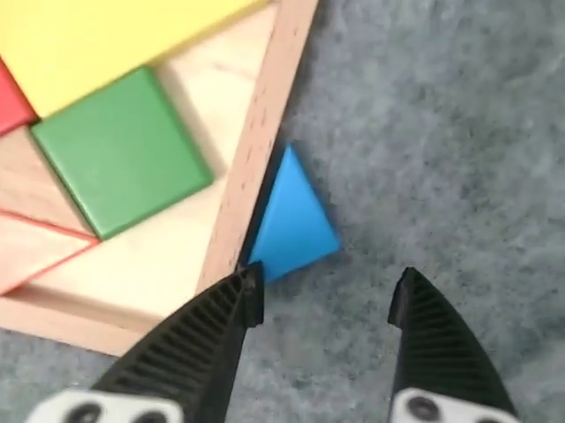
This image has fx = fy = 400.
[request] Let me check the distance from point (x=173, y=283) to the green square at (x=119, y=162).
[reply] The distance is about 4 cm.
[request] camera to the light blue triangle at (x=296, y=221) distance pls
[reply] 12 cm, roughly.
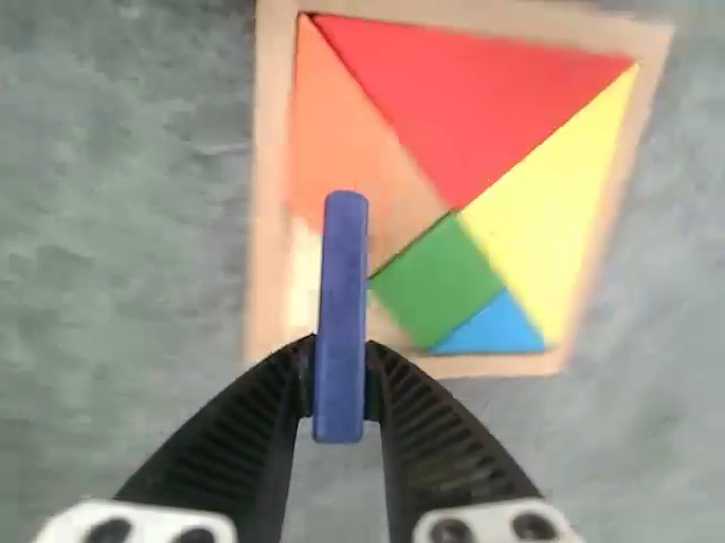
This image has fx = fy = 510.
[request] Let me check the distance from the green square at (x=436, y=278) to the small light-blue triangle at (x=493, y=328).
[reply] The distance is about 3 cm.
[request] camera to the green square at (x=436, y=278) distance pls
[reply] 17 cm, roughly.
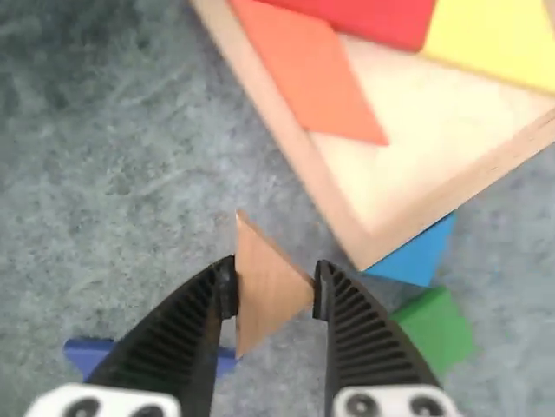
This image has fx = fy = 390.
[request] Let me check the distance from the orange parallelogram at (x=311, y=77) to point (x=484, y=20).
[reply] The distance is about 7 cm.
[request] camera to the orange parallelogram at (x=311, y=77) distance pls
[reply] 14 cm, roughly.
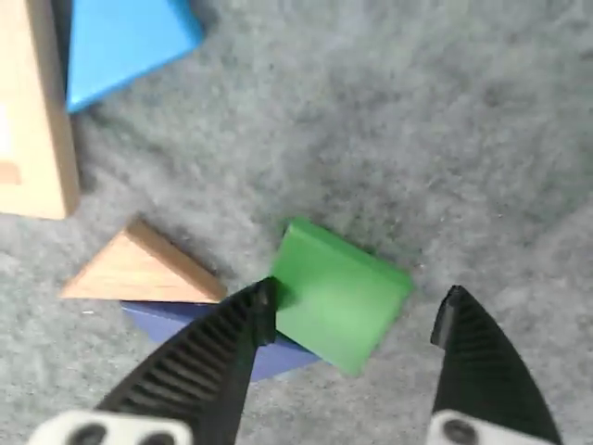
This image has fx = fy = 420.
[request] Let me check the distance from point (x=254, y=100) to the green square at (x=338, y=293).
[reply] The distance is about 5 cm.
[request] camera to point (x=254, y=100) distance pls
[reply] 10 cm, roughly.
